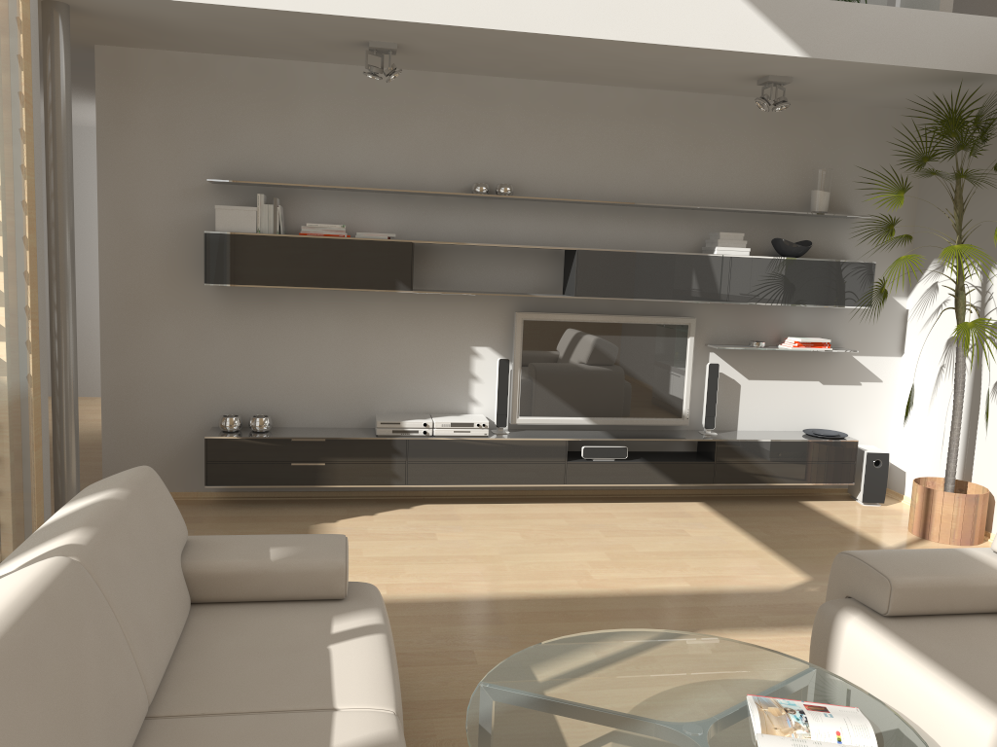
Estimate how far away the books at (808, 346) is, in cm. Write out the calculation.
Opposite edges: (779, 345), (831, 345)
Real span ≈ 34.8 cm
Span in pixels = 831 - 779 = 52 px
Focal length ≈ 860 px
Distance = focal length * real span / span in pixels = 860 * 34.8 / 52 = 575.5 cm
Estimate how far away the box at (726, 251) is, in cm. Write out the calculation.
Opposite edges: (703, 250), (750, 252)
Real span ≈ 30.5 cm
Span in pixels = sqrt((750 - 703)^2 + (252 - 250)^2) = 47 px
Distance = focal length * real span / span in pixels = 860 * 30.5 / 47 = 558.1 cm
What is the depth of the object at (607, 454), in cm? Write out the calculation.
Opposite edges: (580, 453), (628, 453)
Real span ≈ 30.7 cm
Span in pixels = 628 - 580 = 48 px
Distance = focal length * real span / span in pixels = 860 * 30.7 / 48 = 550.0 cm
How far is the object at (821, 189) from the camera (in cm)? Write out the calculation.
Opposite edges: (823, 169), (819, 213)
Real span ≈ 29.6 cm
Span in pixels = sqrt((823 - 819)^2 + (213 - 169)^2) = 44 px
Distance = focal length * real span / span in pixels = 860 * 29.6 / 44 = 578.5 cm
